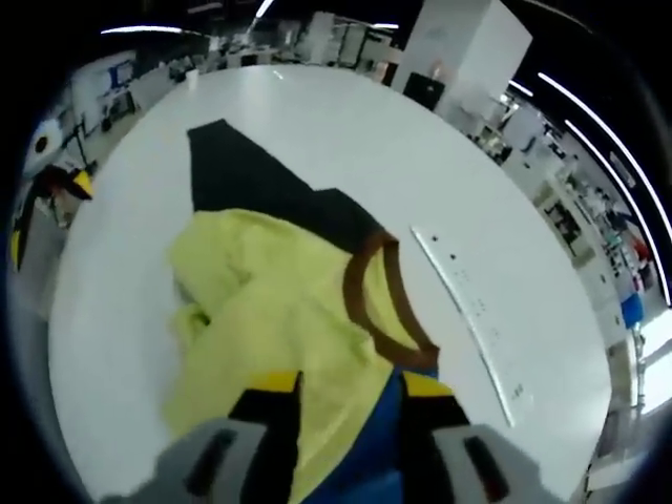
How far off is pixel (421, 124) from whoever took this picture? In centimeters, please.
Pixel (421, 124) sits about 58.4 centimeters away.
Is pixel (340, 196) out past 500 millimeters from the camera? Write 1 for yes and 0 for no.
0
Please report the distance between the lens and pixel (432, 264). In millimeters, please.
Somewhere near 256 millimeters.
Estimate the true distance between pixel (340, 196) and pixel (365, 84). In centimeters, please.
My estimate is 104.6 centimeters.
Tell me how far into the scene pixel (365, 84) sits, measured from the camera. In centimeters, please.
It's roughly 82.3 centimeters from the lens.
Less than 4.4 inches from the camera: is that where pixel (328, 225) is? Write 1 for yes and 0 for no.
0
